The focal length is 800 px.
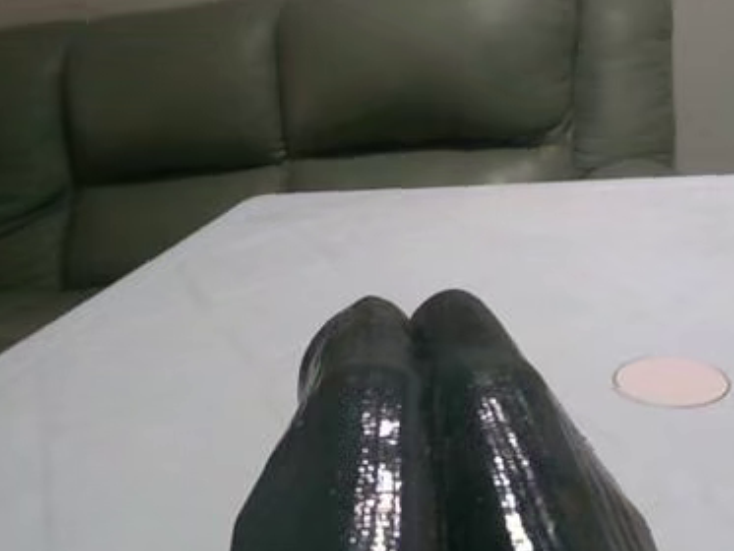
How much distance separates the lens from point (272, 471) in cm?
6.7

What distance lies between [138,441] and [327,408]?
0.299 meters

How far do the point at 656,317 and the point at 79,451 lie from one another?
287 millimetres

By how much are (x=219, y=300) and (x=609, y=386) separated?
0.851ft

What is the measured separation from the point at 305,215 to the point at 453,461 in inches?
26.19

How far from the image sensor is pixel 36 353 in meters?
0.461

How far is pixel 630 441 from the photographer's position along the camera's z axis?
0.305 meters

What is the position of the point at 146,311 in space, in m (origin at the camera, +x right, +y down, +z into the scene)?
(-0.141, 0.023, 0.506)

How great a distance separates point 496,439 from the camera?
0.215 feet

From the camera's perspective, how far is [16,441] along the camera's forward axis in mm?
357

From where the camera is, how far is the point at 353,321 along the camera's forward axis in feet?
0.294

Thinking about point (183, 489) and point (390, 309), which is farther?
point (183, 489)

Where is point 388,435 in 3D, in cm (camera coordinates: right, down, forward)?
(0.2, 1.3, 6.5)

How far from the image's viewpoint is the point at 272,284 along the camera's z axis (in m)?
0.529

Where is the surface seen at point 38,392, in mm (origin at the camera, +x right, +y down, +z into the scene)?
(-170, 61, 405)

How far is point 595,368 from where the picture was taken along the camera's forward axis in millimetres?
365

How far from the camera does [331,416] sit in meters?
0.067

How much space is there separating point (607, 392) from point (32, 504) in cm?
23.9

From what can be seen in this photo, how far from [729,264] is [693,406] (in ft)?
0.591
